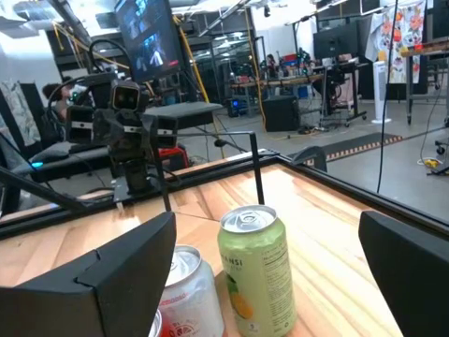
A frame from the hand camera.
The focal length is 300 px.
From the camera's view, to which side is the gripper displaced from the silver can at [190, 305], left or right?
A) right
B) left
A) right
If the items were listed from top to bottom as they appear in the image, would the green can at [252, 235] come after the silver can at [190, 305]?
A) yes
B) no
B) no
